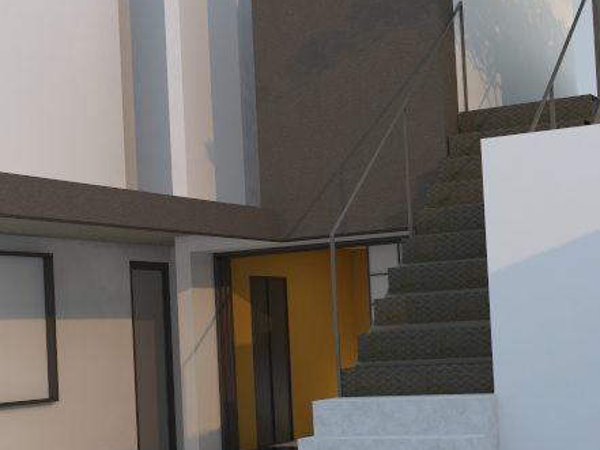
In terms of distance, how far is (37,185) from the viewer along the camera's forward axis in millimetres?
7814

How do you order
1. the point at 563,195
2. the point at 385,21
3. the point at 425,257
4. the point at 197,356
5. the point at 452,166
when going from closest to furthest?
the point at 563,195 < the point at 425,257 < the point at 452,166 < the point at 385,21 < the point at 197,356

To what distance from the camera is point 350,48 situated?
32.9 feet

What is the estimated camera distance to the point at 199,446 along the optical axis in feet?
35.9

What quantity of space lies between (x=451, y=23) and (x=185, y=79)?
2764 mm

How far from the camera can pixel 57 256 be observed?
1081cm

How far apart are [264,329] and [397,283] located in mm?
3969

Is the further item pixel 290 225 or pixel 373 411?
pixel 290 225

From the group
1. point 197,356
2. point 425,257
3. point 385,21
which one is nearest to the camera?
point 425,257

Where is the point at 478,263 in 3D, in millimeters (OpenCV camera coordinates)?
(1202, 256, 8040)

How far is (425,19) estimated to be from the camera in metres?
9.69

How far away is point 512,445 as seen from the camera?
686cm

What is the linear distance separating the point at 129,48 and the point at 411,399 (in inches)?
265

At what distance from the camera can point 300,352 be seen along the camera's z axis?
12.6m

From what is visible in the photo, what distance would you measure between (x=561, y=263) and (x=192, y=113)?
5351 mm

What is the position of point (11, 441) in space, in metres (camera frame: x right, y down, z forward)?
(-2.39, 1.80, 10.10)

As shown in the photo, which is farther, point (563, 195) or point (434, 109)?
point (434, 109)

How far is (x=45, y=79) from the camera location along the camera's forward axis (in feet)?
35.8

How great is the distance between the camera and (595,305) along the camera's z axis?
667cm

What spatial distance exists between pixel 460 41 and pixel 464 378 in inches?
146

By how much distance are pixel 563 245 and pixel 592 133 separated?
651 millimetres

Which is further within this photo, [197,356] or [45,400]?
[197,356]

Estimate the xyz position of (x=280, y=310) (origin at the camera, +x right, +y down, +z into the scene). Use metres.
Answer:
(-0.19, 0.89, 12.42)
